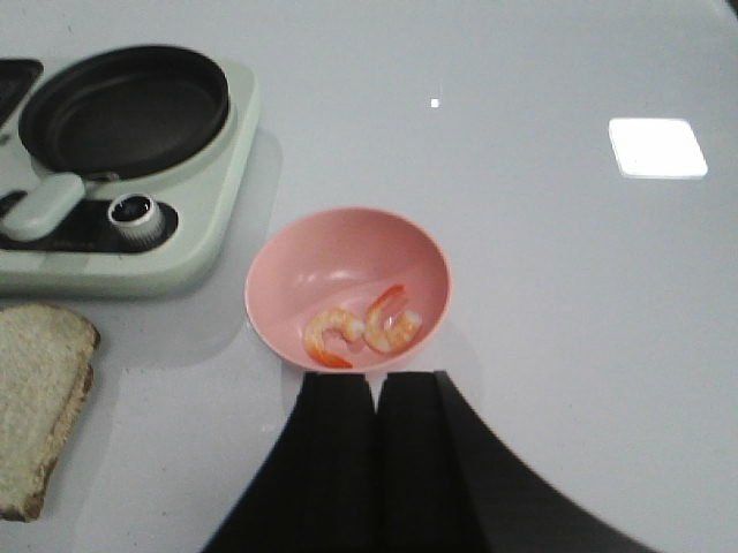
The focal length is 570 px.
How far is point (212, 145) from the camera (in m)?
0.451
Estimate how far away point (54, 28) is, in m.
0.686
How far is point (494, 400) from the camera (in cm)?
37.7
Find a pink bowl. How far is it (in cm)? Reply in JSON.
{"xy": [337, 258], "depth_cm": 42.3}
